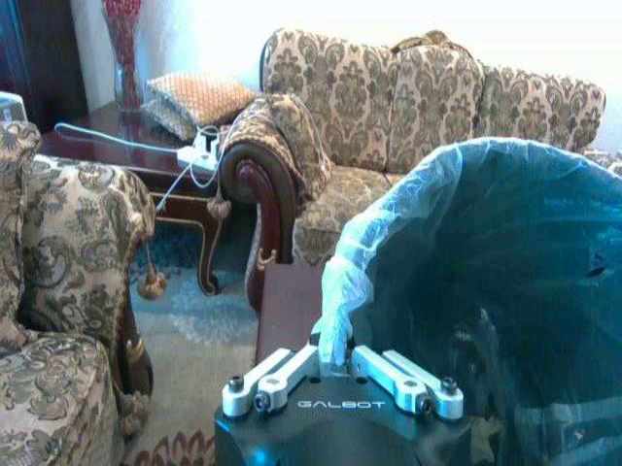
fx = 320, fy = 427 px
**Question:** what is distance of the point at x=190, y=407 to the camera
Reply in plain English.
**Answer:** The point at x=190, y=407 is at a depth of 45.8 inches.

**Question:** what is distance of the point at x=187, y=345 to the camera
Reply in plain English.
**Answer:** The point at x=187, y=345 is at a depth of 53.2 inches.

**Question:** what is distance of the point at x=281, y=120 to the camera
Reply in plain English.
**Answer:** The point at x=281, y=120 is at a depth of 54.3 inches.

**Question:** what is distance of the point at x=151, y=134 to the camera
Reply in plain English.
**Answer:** The point at x=151, y=134 is at a depth of 61.4 inches.

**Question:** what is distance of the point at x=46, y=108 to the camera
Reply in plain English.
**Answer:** The point at x=46, y=108 is at a depth of 66.3 inches.

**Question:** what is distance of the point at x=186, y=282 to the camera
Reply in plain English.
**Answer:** The point at x=186, y=282 is at a depth of 62.9 inches.

